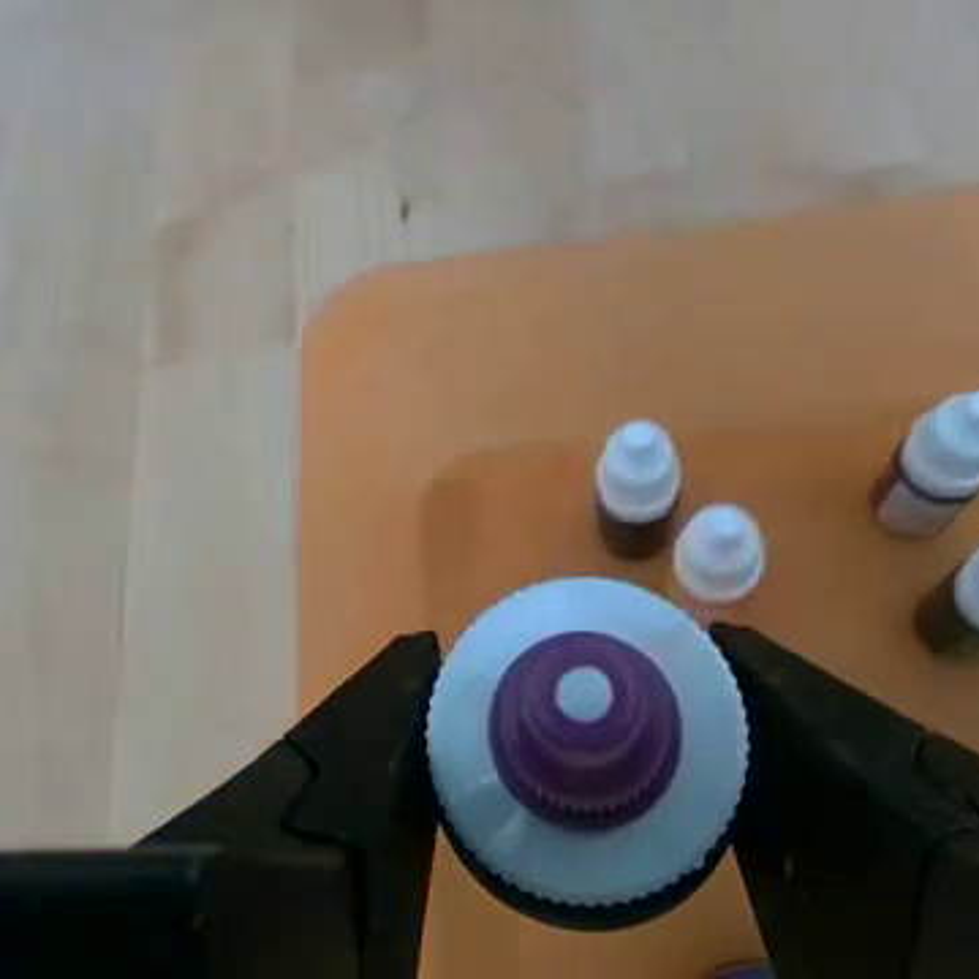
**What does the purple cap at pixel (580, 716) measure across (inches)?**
0.7 inches.

